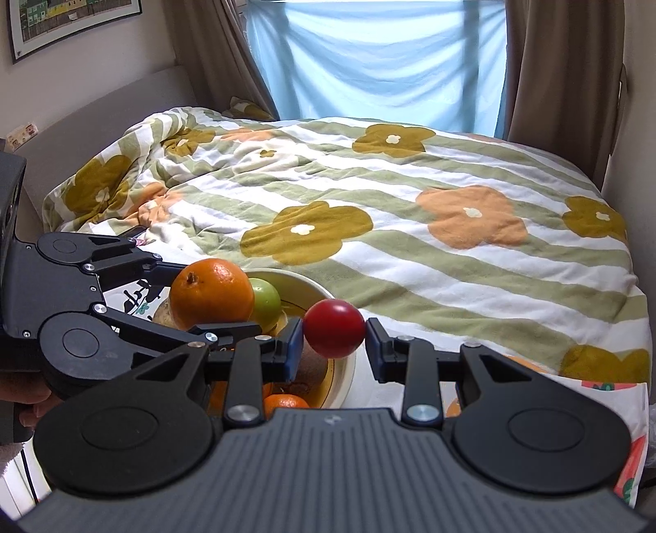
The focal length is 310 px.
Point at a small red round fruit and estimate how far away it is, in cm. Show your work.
Location: (334, 328)
Edges: (312, 306), (355, 349)
Size in the image = sqrt((355 - 312)^2 + (349 - 306)^2) = 61 px
True size ≈ 3.1 cm
Distance = focal length * true size / size in the image = 310 * 3.1 / 61 = 15.8 cm
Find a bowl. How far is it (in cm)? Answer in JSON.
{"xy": [340, 369], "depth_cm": 23.2}
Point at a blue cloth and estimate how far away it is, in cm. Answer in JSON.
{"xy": [381, 58], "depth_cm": 121.2}
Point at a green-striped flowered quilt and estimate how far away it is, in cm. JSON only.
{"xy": [410, 197], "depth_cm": 76.5}
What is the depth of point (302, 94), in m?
1.49
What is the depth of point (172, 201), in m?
0.93
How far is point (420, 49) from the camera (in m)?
1.12
